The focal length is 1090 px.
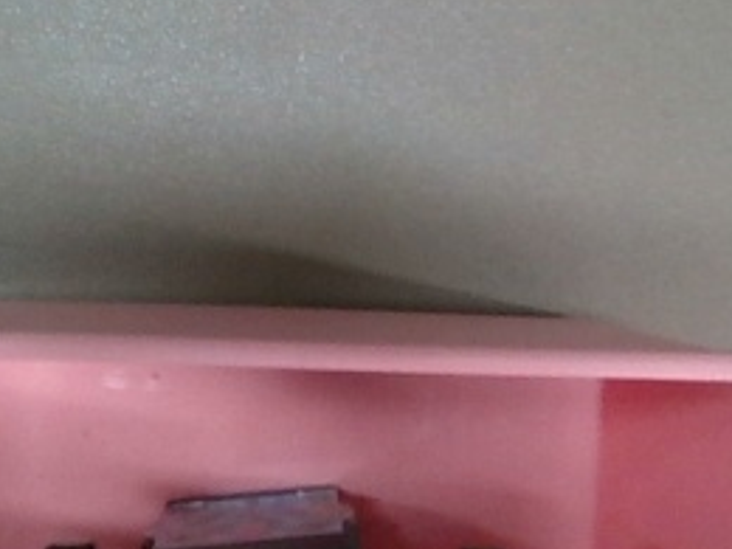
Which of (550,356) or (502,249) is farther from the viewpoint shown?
(502,249)

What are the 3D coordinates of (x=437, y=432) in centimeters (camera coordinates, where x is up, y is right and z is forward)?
(-3.0, 1.4, 21.0)

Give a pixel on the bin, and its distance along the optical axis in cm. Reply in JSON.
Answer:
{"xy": [268, 353], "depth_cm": 13.9}

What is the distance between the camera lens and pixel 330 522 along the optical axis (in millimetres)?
191

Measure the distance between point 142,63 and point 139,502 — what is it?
0.082 metres

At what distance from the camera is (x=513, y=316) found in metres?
0.210

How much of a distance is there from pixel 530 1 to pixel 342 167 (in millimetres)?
47

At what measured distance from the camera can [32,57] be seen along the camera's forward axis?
0.195 m

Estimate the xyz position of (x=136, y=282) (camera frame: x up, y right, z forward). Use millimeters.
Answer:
(-1, -43, 203)

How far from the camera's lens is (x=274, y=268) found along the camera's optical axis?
0.205 m

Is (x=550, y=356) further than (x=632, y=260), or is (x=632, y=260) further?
(x=632, y=260)

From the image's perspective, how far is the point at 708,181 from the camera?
8.25 inches

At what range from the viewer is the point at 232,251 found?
0.668 feet

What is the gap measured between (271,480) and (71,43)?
0.293 ft

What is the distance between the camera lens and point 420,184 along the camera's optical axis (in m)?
0.205

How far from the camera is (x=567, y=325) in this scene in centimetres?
19.5

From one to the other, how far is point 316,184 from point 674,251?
7.0 cm
